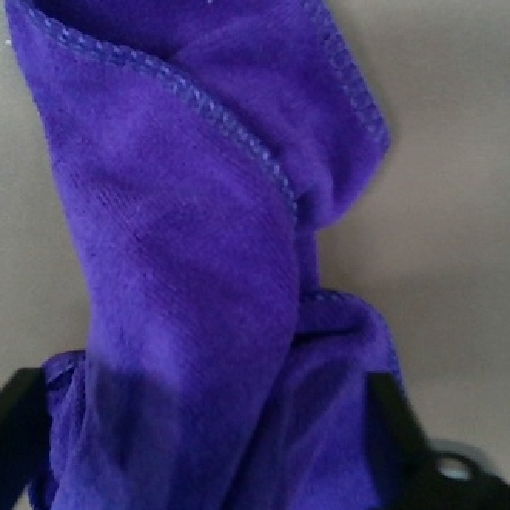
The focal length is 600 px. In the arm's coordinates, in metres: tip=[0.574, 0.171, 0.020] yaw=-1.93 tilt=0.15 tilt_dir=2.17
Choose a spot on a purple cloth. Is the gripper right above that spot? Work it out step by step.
Purple cloth: at (213, 124)
Spot straight below the gripper: (222, 339)
Error right in the picture ~ 0.004 m
Error up in the picture ~ 0.075 m
Picture right, in the arm's axes = (cos(yaw), sin(yaw)) = (cos(-1.93), sin(-1.93)) = (-0.352, -0.936)
Picture up, in the arm's axes = (-sin(yaw), cos(yaw)) = (0.936, -0.352)
Move = error right * picture right + error up * picture up = 0.004 * (-0.352, -0.936) + 0.075 * (0.936, -0.352) = (0.069, -0.030) m
Target = tip + move = (0.574, 0.171) + (0.069, -0.030) = (0.643, 0.141) m
Distance to move = sqrt(0.069**2 + (-0.030)**2) = 0.075 m
Lined up (within 0.02 m)? 0.075 >= 0.02, so no
